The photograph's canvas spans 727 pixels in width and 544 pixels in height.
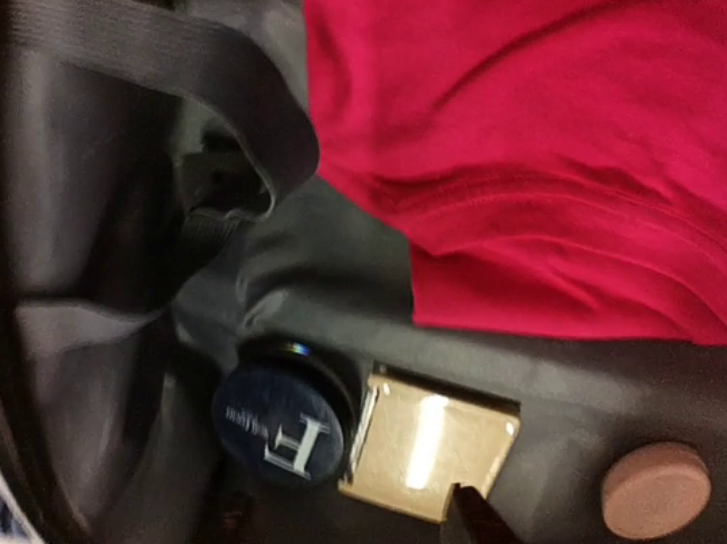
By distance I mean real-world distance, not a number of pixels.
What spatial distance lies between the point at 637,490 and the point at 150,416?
23.0 cm

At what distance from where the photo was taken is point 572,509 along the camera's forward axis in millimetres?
192

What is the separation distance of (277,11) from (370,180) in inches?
2.87

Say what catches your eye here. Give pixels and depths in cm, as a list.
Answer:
- gold bottle (430, 446): 19.1 cm
- dark round cap (284, 425): 19.1 cm
- pinkish disc (656, 489): 16.5 cm

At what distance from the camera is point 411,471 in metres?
0.195

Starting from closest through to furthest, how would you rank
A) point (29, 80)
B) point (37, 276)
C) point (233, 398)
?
point (29, 80)
point (37, 276)
point (233, 398)

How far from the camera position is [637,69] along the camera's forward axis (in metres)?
0.115

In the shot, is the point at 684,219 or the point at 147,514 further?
the point at 147,514

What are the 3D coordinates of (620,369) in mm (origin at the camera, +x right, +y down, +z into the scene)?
(100, 38, 160)

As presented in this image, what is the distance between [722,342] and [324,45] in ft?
0.618

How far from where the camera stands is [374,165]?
0.166 m

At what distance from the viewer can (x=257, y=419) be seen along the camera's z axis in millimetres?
193

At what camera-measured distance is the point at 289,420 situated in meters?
0.189

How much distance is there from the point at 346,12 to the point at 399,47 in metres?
0.021

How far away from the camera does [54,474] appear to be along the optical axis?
0.155 meters

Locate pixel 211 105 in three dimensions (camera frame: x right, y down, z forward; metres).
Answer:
(-0.036, -0.040, 0.103)

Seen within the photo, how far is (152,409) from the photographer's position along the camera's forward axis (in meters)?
0.200

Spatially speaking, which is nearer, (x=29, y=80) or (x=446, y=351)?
(x=29, y=80)
